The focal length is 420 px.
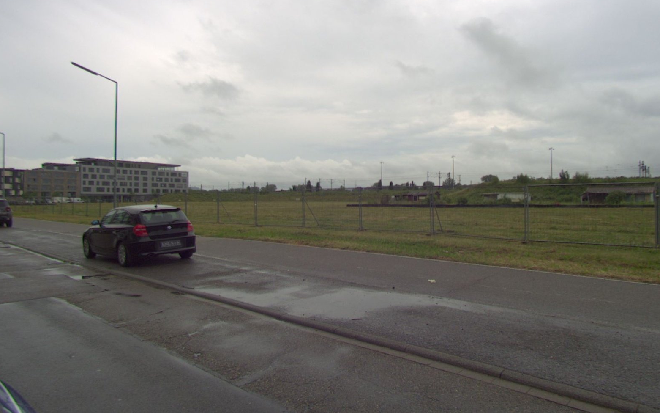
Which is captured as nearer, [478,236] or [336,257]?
[336,257]

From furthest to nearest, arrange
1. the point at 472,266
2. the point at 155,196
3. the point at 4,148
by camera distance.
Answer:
the point at 4,148 → the point at 155,196 → the point at 472,266

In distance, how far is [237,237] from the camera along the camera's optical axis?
17.1 m

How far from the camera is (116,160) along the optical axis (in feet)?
83.1

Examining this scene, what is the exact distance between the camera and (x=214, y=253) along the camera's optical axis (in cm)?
1251

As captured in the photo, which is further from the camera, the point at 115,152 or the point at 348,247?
the point at 115,152

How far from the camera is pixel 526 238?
1503 cm

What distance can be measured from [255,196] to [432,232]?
9908mm

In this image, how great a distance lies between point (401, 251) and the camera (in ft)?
38.9

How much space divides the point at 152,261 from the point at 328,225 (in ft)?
46.8

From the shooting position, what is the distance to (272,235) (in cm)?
1735

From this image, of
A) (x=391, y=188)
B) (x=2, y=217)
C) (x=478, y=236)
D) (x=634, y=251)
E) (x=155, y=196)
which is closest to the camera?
(x=634, y=251)

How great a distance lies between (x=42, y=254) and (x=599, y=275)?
15450 millimetres

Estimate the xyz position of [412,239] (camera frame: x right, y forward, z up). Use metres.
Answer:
(3.05, 15.40, -1.17)

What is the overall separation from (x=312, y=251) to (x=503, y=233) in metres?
9.51

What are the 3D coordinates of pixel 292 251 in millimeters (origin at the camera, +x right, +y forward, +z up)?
(-1073, 12315, -1277)

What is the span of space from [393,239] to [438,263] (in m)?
4.62

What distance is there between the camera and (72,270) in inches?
418

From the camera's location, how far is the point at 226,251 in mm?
12945

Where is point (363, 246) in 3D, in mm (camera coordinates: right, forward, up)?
(1052, 13071, -1197)

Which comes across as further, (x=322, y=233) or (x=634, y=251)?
(x=322, y=233)

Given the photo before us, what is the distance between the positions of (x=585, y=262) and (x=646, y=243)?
4995 millimetres

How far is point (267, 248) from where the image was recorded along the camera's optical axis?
13.4 m
